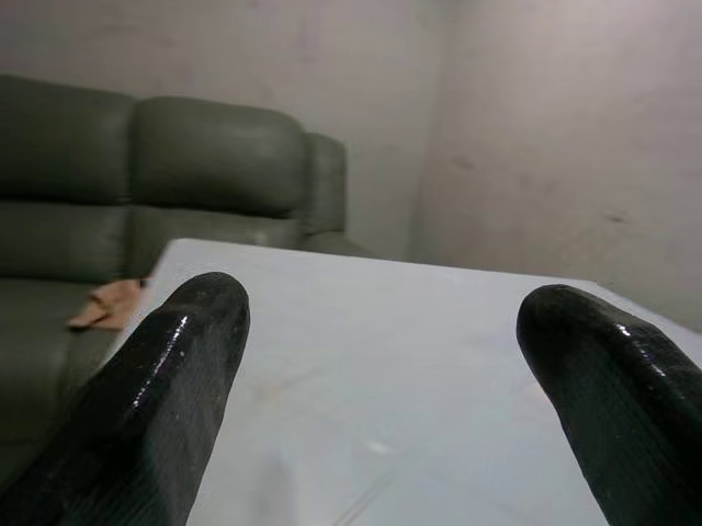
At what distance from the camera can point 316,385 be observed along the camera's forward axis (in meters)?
0.37

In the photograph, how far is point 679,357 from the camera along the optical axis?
6.7 centimetres

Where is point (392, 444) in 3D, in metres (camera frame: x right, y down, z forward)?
(0.025, 0.130, 0.311)

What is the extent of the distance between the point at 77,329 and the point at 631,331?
1029mm

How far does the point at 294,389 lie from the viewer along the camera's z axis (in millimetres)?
353

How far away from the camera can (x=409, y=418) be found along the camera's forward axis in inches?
13.57

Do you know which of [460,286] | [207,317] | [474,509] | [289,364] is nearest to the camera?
[207,317]

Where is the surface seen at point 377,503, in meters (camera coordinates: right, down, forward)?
(0.013, 0.143, 0.259)

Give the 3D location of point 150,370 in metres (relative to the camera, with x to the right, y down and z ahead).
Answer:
(-0.029, 0.016, 0.063)

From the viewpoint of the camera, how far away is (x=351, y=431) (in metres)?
0.32

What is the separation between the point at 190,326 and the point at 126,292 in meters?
1.05

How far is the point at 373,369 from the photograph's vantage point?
0.41 metres

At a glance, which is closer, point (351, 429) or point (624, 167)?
point (351, 429)

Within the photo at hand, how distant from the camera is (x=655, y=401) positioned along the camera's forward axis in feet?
0.20

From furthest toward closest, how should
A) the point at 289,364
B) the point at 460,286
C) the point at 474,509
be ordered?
the point at 460,286, the point at 289,364, the point at 474,509

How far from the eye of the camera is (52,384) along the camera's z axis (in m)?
0.83

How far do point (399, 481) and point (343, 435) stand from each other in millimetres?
51

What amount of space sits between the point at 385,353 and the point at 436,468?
0.16m

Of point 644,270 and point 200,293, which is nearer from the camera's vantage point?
point 200,293

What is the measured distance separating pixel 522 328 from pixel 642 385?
0.04 metres

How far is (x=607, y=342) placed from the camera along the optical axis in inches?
2.90

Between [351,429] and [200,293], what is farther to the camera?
[351,429]

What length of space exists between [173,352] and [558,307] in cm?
7.2
